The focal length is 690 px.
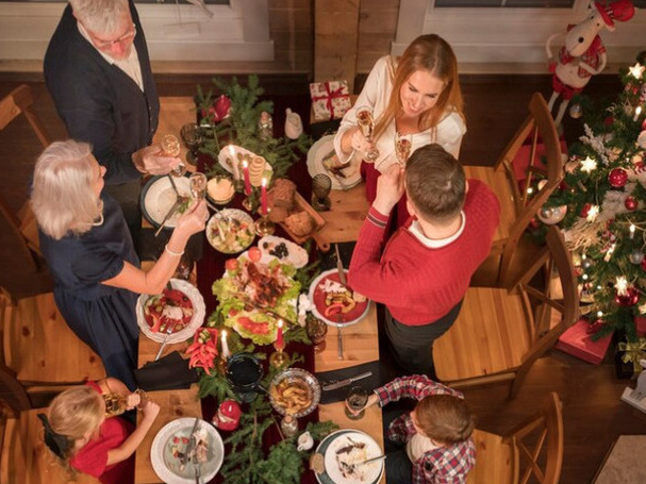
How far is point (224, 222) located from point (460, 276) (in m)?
1.06

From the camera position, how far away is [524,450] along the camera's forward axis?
2.90 meters

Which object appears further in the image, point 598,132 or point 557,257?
point 598,132

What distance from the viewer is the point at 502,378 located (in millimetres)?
3224

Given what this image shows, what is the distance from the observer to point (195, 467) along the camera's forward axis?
2.54 m

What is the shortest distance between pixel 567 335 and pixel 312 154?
1.81 m

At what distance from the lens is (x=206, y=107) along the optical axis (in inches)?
128

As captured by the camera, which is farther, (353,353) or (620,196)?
(620,196)

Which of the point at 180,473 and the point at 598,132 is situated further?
the point at 598,132

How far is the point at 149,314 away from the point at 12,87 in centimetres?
257

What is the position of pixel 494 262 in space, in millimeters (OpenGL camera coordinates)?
(1031, -122, -4116)

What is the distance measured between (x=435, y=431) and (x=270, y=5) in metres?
2.80

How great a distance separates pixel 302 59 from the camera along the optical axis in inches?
179

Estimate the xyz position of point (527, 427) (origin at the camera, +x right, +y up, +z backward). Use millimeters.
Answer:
(857, -776, -2847)

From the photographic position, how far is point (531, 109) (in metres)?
3.33

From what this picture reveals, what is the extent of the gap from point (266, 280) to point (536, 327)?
1.29 meters

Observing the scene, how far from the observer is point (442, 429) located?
2.47 m

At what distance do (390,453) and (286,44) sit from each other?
2673 millimetres

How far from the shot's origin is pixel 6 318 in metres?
3.18

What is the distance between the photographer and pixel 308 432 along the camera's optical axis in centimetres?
257

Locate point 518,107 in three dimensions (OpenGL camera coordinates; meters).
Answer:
(1.33, 0.91, -4.66)
